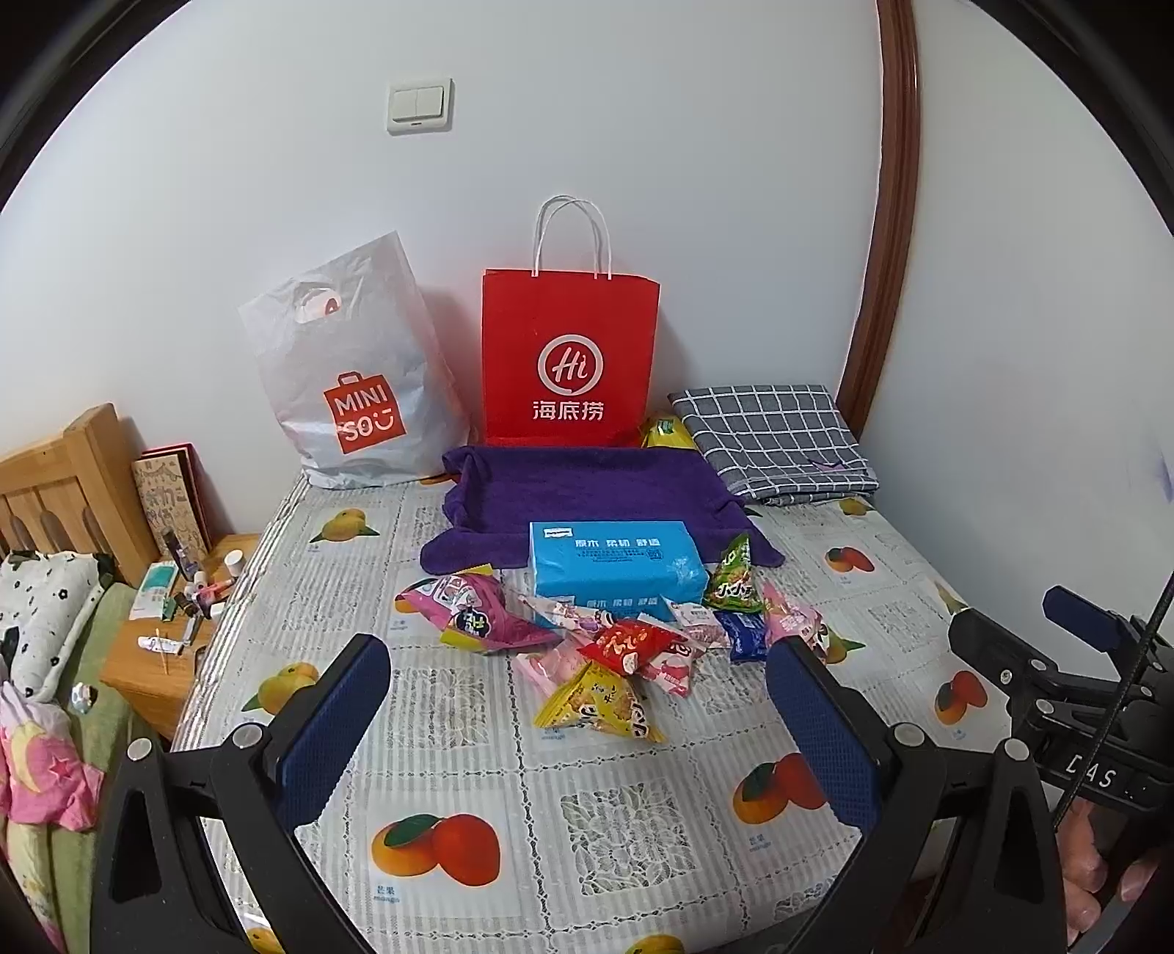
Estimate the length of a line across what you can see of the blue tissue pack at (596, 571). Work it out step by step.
Real size ~ 15.4 cm
Edges: (531, 571), (706, 571)
Size in pixels = 706 - 531 = 175 px
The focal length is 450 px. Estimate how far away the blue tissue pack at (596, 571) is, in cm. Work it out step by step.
Distance from the camera = focal length * real size / size in pixels = 450 * 15.4 / 175 = 39.6 cm
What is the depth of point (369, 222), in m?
0.481
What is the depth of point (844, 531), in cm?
56.3
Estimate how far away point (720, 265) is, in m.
0.612
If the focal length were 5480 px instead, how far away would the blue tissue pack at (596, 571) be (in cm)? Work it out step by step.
Distance from the camera = focal length * real size / size in pixels = 5480 * 15.4 / 175 = 482.2 cm
